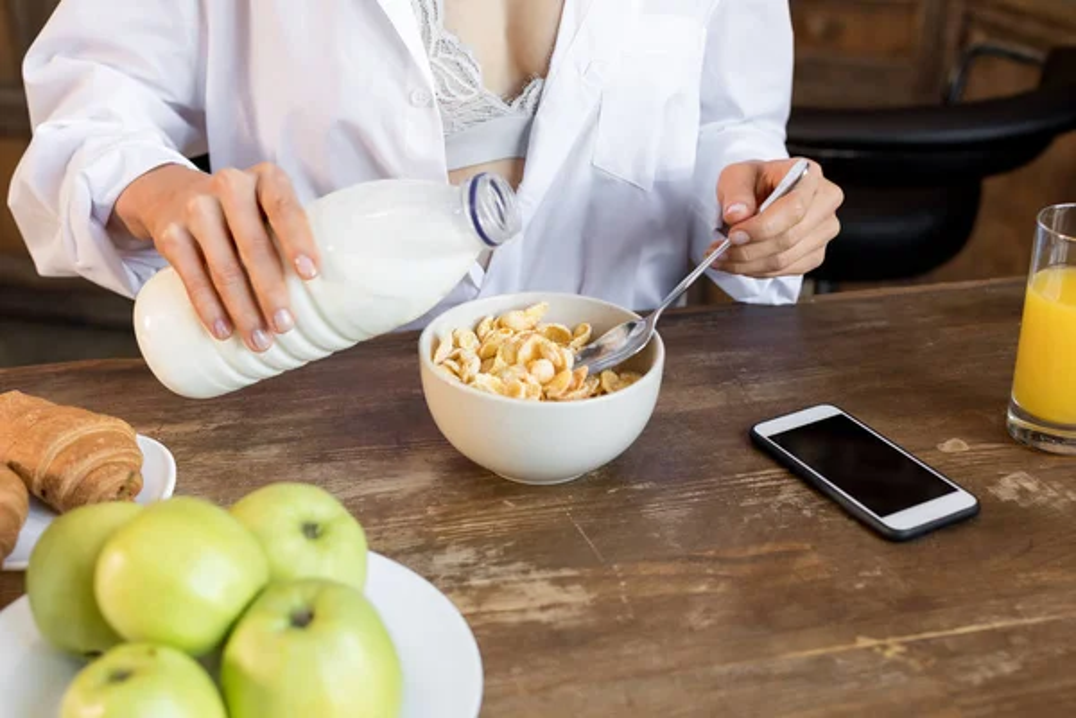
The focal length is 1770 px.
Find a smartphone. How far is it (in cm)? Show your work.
Pixel: (865, 472)
Endpoints: (763, 422), (967, 517)
Span in pixels = √((967 − 763)² + (517 − 422)²) = 225 px
Real span ≈ 12.7 cm
Distance = focal length × real span / span in pixels = 1770 × 12.7 / 225 = 99.9 cm
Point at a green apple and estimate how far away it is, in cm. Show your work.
Pixel: (180, 575)
Endpoints: (97, 600), (260, 550)
Span in pixels = √((260 − 97)² + (600 − 550)²) = 170 px
Real span ≈ 7.2 cm
Distance = focal length × real span / span in pixels = 1770 × 7.2 / 170 = 75.0 cm
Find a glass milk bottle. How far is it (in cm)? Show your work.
Pixel: (350, 286)
Endpoints: (153, 368), (511, 200)
Span in pixels = √((511 − 153)² + (368 − 200)²) = 395 px
Real span ≈ 20.7 cm
Distance = focal length × real span / span in pixels = 1770 × 20.7 / 395 = 92.8 cm
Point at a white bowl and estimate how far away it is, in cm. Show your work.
Pixel: (540, 422)
Endpoints: (424, 392), (653, 406)
Span in pixels = √((653 − 424)² + (406 − 392)²) = 229 px
Real span ≈ 12.4 cm
Distance = focal length × real span / span in pixels = 1770 × 12.4 / 229 = 95.8 cm
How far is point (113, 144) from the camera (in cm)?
108.6
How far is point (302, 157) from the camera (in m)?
1.238
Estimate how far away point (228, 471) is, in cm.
99.1
